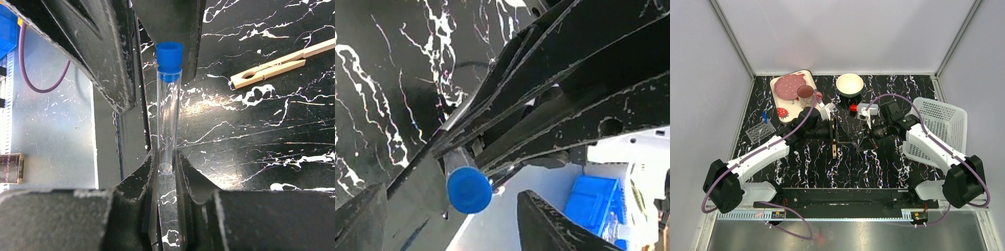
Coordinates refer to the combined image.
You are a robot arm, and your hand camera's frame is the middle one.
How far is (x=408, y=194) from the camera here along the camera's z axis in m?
0.417

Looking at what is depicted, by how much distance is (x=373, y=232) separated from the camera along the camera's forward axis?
4.60 inches

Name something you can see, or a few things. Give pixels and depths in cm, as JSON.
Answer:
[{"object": "blue cap", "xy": [468, 190], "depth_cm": 12.4}]

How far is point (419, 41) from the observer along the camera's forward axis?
42.3 cm

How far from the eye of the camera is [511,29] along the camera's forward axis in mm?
602

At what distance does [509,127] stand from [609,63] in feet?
0.201

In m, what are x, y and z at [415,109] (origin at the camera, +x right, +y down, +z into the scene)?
(-0.092, -0.017, 0.422)

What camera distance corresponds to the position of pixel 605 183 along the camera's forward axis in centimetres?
83.9

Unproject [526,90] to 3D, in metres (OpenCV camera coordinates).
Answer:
(0.009, -0.014, 0.168)

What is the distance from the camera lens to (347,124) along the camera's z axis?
1.126ft

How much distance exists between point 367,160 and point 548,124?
0.798ft

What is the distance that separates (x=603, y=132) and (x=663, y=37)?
0.134 ft

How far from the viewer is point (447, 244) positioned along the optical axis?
48.0cm

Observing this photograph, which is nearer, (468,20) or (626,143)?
(626,143)

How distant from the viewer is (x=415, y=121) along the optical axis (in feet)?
1.388

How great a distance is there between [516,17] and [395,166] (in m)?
0.320

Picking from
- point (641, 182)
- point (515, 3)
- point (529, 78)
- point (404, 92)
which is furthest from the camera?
point (641, 182)

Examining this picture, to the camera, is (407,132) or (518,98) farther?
(407,132)
